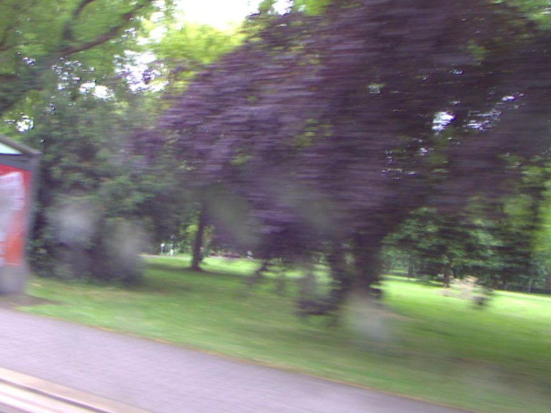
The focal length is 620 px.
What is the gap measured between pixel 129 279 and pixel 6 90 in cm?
602

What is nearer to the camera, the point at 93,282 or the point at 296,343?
the point at 296,343

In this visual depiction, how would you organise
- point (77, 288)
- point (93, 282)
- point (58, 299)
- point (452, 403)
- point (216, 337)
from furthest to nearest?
1. point (93, 282)
2. point (77, 288)
3. point (58, 299)
4. point (216, 337)
5. point (452, 403)

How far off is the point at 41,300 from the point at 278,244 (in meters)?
4.86

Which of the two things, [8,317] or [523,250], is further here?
[523,250]

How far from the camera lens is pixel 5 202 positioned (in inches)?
403

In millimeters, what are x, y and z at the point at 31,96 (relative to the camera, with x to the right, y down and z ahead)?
(-7672, -3395, 18869)

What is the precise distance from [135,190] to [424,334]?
7428 millimetres

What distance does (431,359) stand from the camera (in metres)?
10.4

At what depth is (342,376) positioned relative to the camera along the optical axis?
297 inches

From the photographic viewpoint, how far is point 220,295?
18.1m

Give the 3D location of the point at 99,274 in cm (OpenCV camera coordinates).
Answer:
(-488, 181, 1667)

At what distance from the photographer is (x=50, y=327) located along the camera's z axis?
8019mm

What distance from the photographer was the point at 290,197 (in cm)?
776

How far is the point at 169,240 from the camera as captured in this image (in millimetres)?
16953

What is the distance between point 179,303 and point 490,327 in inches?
389

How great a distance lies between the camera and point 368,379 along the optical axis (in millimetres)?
7556

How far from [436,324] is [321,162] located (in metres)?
11.4

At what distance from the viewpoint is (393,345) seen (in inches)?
478

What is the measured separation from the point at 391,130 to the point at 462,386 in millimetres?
3442

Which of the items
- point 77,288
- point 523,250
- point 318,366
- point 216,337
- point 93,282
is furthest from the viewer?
point 93,282

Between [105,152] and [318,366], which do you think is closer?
[318,366]

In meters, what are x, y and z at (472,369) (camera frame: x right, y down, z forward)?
(2.90, 2.38, 10.01)
